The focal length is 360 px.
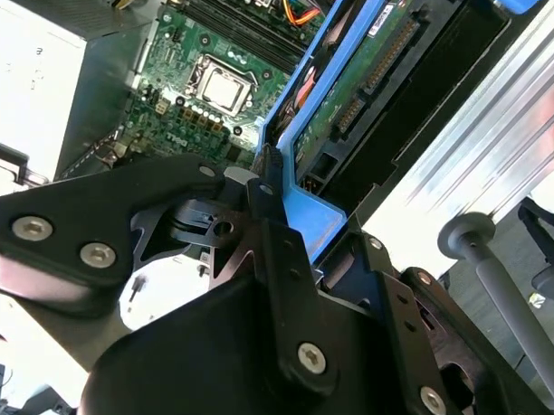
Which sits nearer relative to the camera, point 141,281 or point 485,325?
point 141,281

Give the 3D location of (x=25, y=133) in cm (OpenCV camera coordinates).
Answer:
(-20.6, -6.1, 29.0)

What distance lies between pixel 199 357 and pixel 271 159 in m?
0.101

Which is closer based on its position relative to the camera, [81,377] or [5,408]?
[81,377]

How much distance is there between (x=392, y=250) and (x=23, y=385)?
2.336 m

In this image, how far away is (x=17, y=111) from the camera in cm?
28.0

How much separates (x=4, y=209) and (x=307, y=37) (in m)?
0.360

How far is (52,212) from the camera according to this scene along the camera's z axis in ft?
0.236

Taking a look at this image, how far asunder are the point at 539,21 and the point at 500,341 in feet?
6.503

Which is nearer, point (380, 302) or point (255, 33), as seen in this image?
point (380, 302)

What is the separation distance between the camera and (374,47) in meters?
0.123

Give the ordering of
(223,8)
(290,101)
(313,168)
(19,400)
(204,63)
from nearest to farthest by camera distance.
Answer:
(313,168), (290,101), (223,8), (204,63), (19,400)

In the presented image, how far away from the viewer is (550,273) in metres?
0.699

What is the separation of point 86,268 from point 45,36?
0.858ft

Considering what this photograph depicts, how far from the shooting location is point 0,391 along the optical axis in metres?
2.027

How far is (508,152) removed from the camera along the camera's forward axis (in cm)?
46.2

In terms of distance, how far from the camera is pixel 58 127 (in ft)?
0.942

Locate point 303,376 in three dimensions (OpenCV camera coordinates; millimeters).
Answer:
(5, 29, 62)

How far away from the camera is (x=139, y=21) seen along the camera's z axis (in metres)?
0.361

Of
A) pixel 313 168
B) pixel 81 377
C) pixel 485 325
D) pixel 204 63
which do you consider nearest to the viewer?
pixel 81 377

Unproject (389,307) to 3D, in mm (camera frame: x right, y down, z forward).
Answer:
(29, 26, 92)

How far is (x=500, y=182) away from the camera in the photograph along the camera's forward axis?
485 mm

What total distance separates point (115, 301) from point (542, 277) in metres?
0.864
